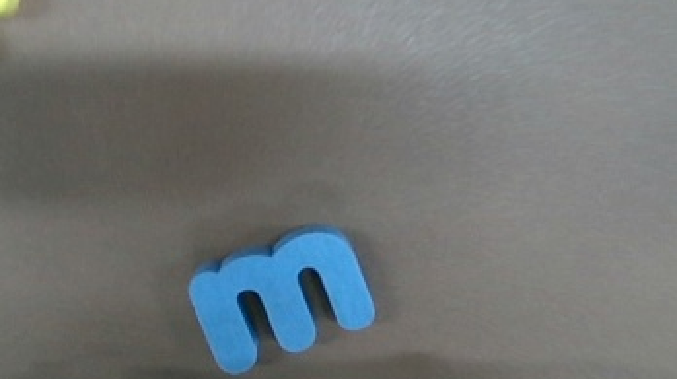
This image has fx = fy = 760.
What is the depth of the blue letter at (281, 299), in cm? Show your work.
Real span ≈ 2.3 cm
Edge pixels: (262, 248), (300, 350)
Span in pixels = √((300 - 262)² + (350 - 248)²) = 109 px
Distance = focal length × real span / span in pixels = 760 × 2.3 / 109 = 16.0 cm
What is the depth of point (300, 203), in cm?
16.3
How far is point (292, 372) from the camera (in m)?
0.17
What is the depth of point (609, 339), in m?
0.17
